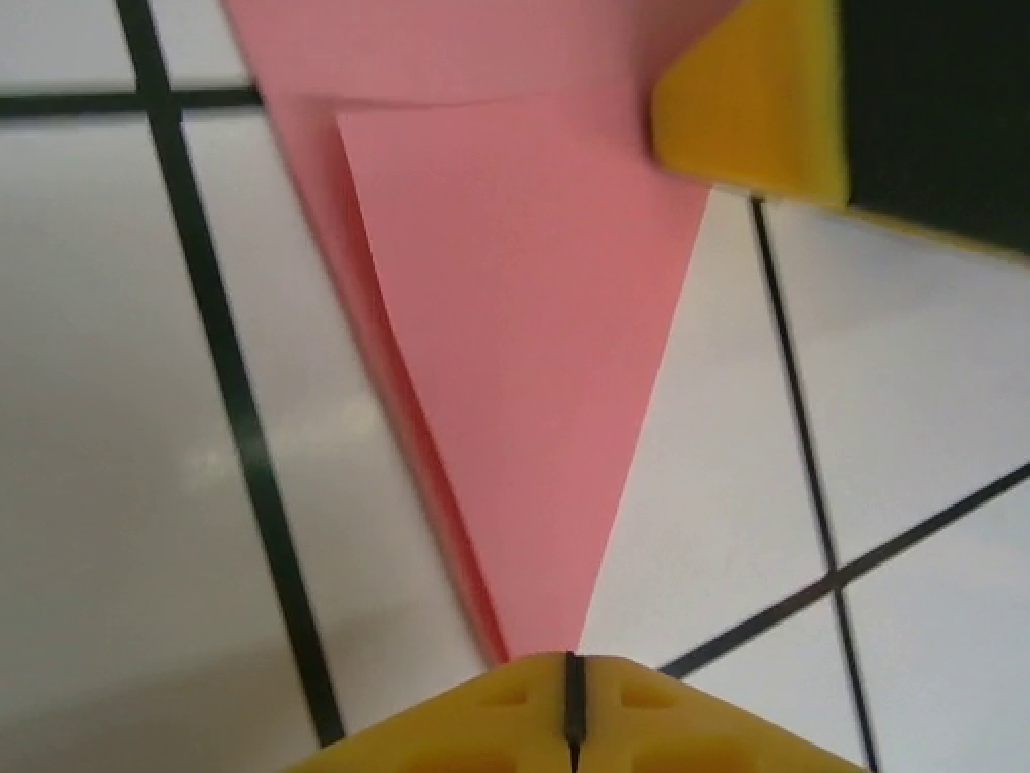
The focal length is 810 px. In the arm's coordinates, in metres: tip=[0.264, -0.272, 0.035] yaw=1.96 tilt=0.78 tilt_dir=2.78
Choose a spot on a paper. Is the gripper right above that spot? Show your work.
Paper: pixel (375, 17)
Spot straight below the gripper: (466, 650)
Gap right in the image ≈ -0.016 m
Gap up in the image ≈ 0.091 m
Image right, in the arm's axes = (cos(yaw), sin(yaw)) = (cos(1.96), sin(1.96)) = (-0.379, 0.925)
Image up, in the arm's axes = (-sin(yaw), cos(yaw)) = (-0.925, -0.379)
Move = gap right · image right + gap up · image up = -0.016 · (-0.379, 0.925) + 0.091 · (-0.925, -0.379) = (-0.078, -0.049) m
New position = tip + move = (0.264, -0.272) + (-0.078, -0.049) = (0.186, -0.321) m
Distance to move = √((-0.078)² + (-0.049)²) = 0.092 m
Lined up (within 0.02 m)? 0.092 ≥ 0.02, so no
